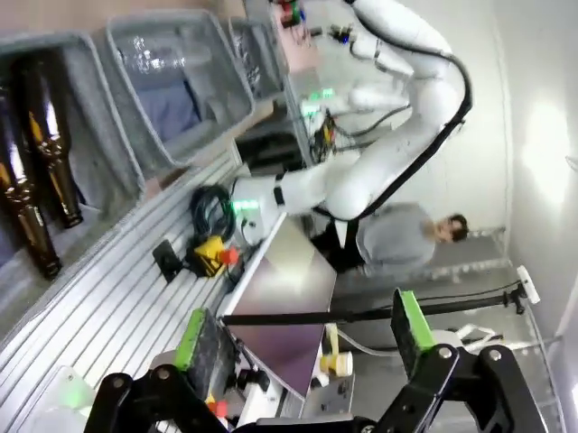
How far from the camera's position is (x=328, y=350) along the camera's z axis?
1.193 m

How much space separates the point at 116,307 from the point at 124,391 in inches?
20.45

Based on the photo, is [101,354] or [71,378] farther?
[101,354]

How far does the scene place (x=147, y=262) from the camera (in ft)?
2.015

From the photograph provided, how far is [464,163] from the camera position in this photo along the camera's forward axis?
3025 millimetres

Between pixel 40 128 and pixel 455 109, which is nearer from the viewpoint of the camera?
pixel 40 128

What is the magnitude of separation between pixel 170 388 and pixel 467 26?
3.383 meters

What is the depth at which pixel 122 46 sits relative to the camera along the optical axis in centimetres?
39.9

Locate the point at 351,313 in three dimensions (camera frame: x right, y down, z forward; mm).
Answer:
(113, 167, 570)

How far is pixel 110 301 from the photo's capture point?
50.6 cm

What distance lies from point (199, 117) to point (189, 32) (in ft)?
0.562

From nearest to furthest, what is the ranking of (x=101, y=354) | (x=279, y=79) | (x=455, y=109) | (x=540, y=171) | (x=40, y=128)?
(x=40, y=128), (x=101, y=354), (x=455, y=109), (x=279, y=79), (x=540, y=171)

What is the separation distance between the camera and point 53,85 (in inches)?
10.40

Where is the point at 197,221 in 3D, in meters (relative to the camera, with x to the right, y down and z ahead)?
(-0.226, 0.000, 0.782)

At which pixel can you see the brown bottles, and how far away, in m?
(56, 155), 0.271 m

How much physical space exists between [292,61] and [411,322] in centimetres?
194.0

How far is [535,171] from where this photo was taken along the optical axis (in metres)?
2.404

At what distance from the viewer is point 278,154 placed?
2.303 m
